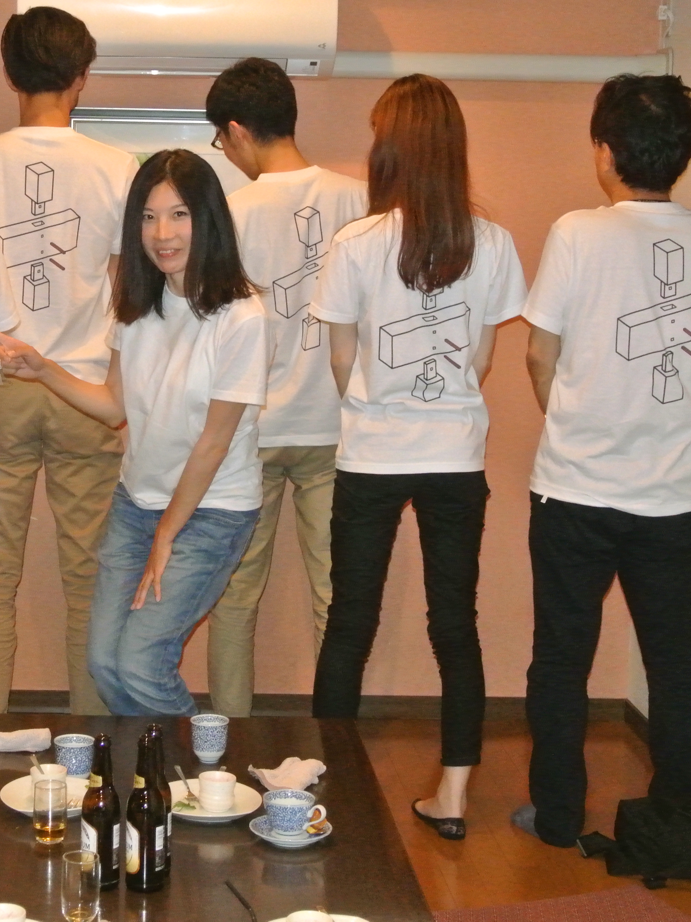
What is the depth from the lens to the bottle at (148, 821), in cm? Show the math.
Edges: (145, 732), (144, 892)
Physical span across the view ≈ 23.7 cm
Apparent span = √((145 - 144)² + (892 - 732)²) = 160 px
Focal length ≈ 1870 px
Distance from the camera = focal length · physical span / apparent span = 1870 · 23.7 / 160 = 277.0 cm
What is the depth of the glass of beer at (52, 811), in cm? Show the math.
Edges: (50, 777), (48, 845)
Physical span across the view ≈ 10.8 cm
Apparent span = √((50 - 48)² + (845 - 777)²) = 68 px
Distance from the camera = focal length · physical span / apparent span = 1870 · 10.8 / 68 = 297.0 cm
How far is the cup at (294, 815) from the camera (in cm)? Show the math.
Edges: (266, 812), (326, 812)
Physical span across the view ≈ 9.8 cm
Apparent span = 326 - 266 = 60 px
Distance from the camera = focal length · physical span / apparent span = 1870 · 9.8 / 60 = 305.4 cm
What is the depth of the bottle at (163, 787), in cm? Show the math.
Edges: (151, 723), (171, 864)
Physical span across the view ≈ 21.6 cm
Apparent span = √((171 - 151)² + (864 - 723)²) = 142 px
Distance from the camera = focal length · physical span / apparent span = 1870 · 21.6 / 142 = 284.5 cm
